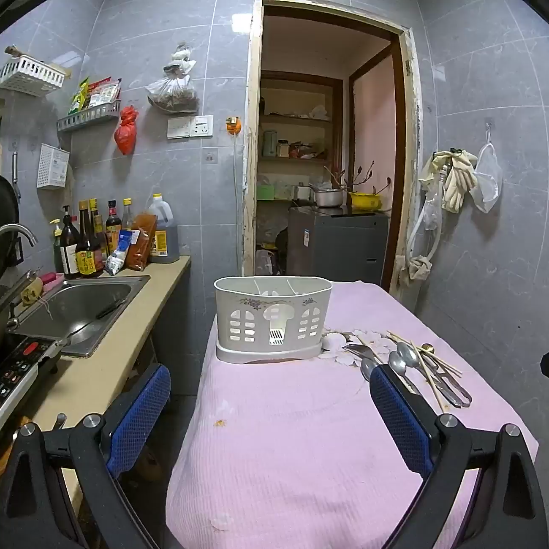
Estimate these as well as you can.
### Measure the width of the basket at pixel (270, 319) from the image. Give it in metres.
0.175m

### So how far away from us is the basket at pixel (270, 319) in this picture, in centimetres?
39.1cm

